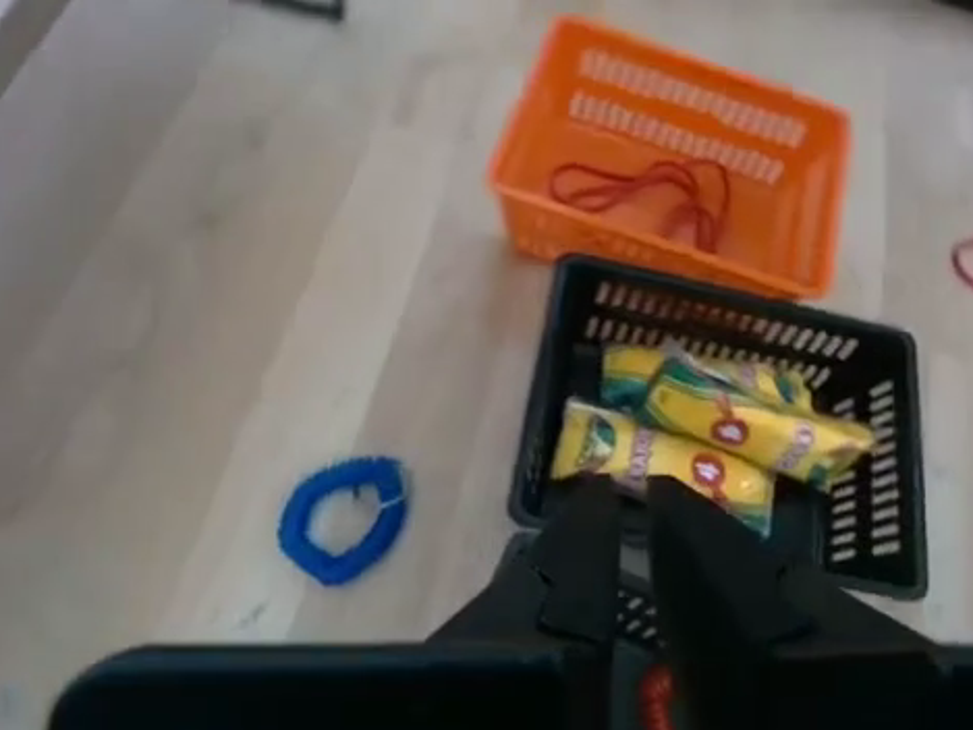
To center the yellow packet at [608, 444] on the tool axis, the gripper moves 0.3 in right and 2.5 in down.
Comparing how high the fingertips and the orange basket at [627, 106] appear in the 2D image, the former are lower.
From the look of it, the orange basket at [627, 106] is 13.8 in from the camera.
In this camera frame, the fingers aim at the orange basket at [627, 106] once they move up.
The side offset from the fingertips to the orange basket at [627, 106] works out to 0.8 in right.
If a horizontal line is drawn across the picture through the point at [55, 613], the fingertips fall above it.
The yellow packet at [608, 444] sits 6.5 in from the gripper's fingertips.
